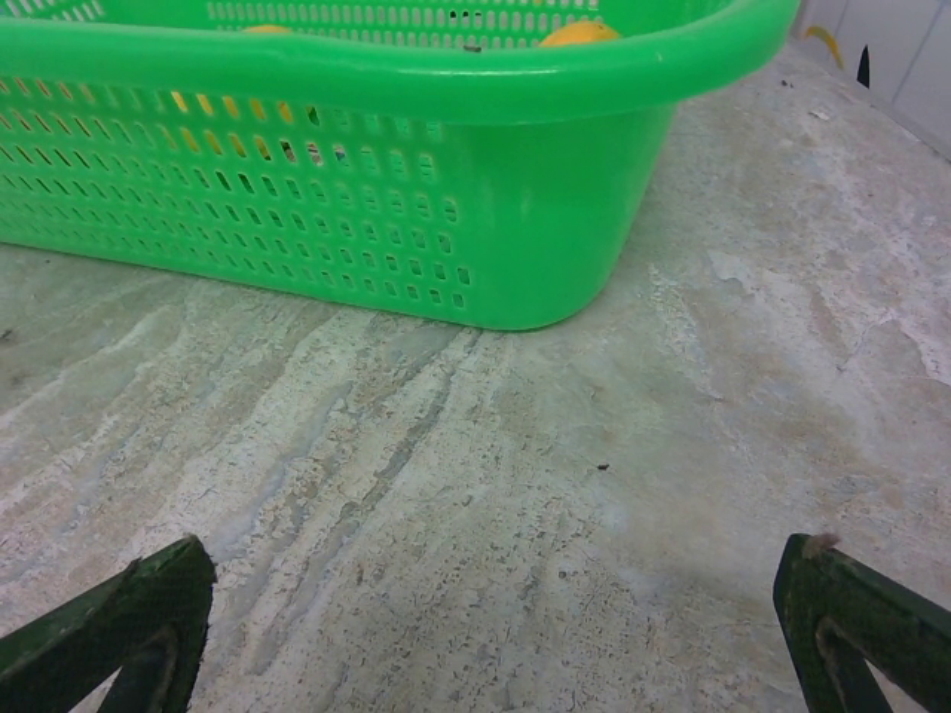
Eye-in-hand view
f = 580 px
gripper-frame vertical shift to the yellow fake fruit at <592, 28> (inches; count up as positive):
3.5
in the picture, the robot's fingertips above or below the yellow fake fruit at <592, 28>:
below
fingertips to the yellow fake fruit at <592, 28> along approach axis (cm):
18.8
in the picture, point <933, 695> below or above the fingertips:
below
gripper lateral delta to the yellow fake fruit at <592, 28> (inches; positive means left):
-1.5
